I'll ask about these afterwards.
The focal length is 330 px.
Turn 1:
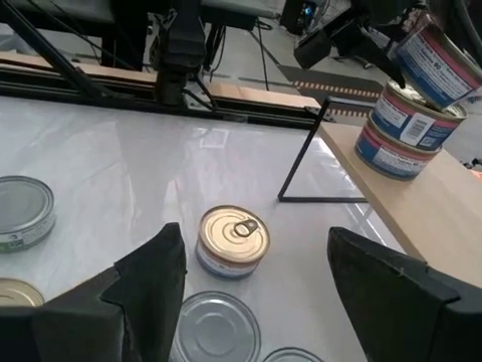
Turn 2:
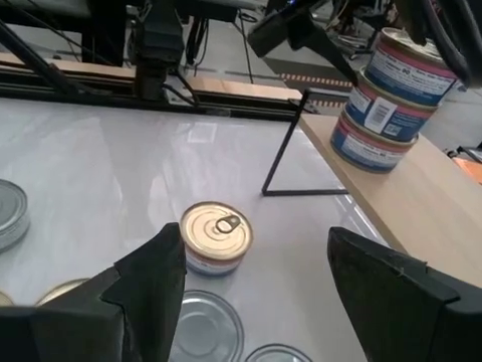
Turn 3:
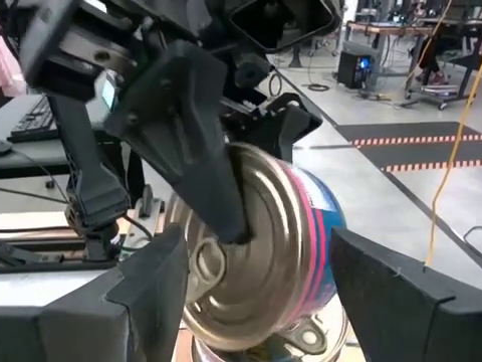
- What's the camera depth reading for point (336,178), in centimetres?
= 259.7
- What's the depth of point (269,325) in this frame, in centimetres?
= 12.8
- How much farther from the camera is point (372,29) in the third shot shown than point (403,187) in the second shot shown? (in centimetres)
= 383.1
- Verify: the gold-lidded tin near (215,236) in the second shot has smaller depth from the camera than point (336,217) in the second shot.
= yes
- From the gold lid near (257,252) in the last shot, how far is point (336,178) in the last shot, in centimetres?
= 257.3
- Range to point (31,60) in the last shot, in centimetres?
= 12.0
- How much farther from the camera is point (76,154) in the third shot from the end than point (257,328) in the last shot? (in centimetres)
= 34.2
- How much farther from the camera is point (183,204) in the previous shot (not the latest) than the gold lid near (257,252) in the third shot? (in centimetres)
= 32.0
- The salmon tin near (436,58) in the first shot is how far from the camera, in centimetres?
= 29.2
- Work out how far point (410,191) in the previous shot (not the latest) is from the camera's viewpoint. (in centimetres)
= 35.1
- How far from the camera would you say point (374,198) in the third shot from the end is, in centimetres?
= 33.7
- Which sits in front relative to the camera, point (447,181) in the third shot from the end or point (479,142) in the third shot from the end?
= point (447,181) in the third shot from the end
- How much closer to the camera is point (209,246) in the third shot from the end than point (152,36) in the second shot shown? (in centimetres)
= 16.0
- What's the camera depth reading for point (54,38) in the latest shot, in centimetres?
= 11.4
